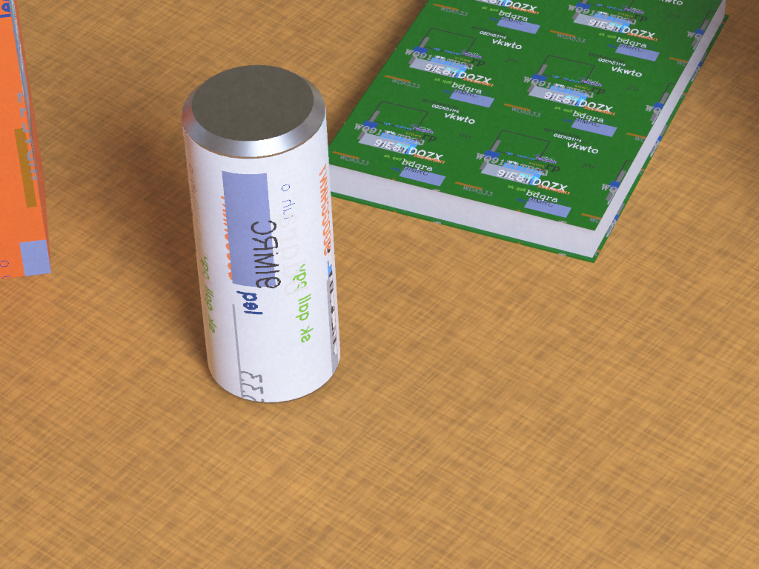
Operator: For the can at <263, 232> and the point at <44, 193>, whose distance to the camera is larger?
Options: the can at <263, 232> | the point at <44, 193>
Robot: the point at <44, 193>
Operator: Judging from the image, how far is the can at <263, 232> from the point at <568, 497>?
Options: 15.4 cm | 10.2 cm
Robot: 15.4 cm
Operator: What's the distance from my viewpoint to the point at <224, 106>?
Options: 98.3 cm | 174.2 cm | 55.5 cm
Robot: 98.3 cm
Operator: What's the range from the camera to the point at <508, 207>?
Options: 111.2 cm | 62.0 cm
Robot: 111.2 cm
